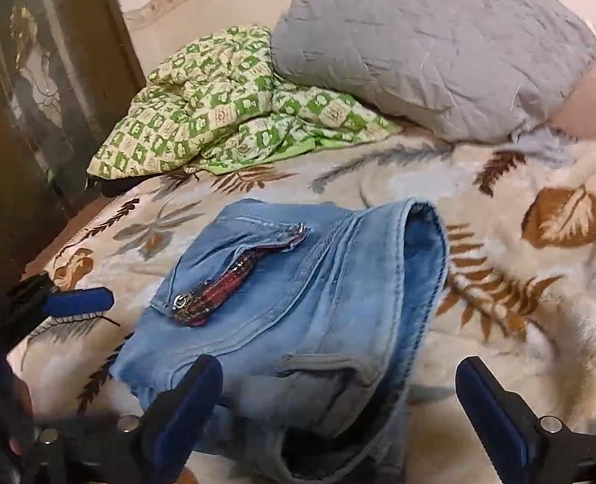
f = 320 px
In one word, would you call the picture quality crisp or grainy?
Grainy

Using depth, how far is the grey quilted pillow located at (434, 44) from the crumpled green-and-cream checked cloth located at (227, 111) in mm? No need to be exact.
Best guess: 349 millimetres.

Roughly how much farther back than the cream plush blanket located at (563, 317) is the point at (459, 246) in mm? No need to be exact.
Around 119 millimetres, I think.

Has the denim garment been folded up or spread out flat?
folded up

How much distance separates the camera from the grey quilted pillow located at (434, 44) in mm? No need to be exact.
The depth is 359 millimetres.

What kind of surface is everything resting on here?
a bed with a leaf-patterned blanket

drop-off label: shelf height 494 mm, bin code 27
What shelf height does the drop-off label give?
494 mm

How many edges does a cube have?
12 edges

